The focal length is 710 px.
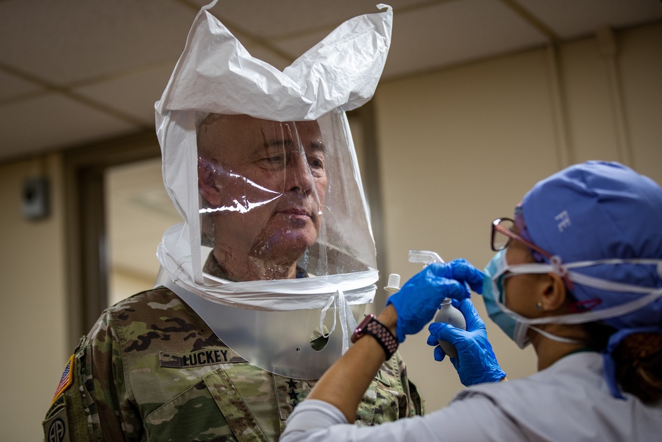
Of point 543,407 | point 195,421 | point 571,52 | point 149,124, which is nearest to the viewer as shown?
point 543,407

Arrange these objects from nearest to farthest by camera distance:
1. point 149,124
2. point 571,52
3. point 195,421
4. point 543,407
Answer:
point 543,407 → point 195,421 → point 571,52 → point 149,124

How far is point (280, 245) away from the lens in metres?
1.58

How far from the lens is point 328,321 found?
1641mm

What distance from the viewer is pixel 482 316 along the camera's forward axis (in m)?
2.88

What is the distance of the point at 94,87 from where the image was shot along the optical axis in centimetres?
306

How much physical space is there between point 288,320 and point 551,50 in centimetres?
197

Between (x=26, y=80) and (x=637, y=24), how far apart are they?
249cm

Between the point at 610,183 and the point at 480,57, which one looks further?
the point at 480,57

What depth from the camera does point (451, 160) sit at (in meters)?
3.11

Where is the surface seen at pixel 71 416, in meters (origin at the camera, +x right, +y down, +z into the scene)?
(-0.51, 0.38, 1.40)

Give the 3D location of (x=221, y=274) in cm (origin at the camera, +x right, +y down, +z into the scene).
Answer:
(-24, 12, 158)

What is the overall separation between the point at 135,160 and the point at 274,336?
99.5 inches

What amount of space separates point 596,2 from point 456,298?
182 centimetres

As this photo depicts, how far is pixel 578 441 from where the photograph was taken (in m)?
1.01

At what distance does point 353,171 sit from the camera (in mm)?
1766

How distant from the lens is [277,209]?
1581 mm

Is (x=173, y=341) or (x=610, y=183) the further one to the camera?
(x=173, y=341)

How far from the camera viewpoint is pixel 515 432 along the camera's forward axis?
103cm

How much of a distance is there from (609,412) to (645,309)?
6.3 inches

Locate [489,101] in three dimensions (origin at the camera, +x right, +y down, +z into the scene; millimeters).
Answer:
(685, -515, 3072)

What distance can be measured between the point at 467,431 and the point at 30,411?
128 inches

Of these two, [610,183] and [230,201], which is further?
[230,201]
